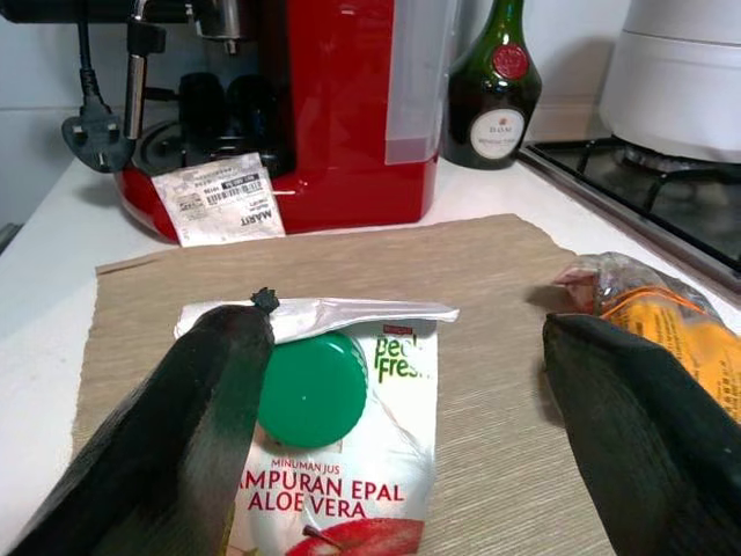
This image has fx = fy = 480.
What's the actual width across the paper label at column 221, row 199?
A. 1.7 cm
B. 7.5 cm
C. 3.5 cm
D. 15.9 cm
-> B
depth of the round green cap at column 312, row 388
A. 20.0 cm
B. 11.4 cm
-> B
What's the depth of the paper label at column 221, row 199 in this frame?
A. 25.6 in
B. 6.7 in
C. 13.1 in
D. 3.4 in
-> C
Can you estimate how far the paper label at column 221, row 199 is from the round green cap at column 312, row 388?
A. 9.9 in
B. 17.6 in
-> A
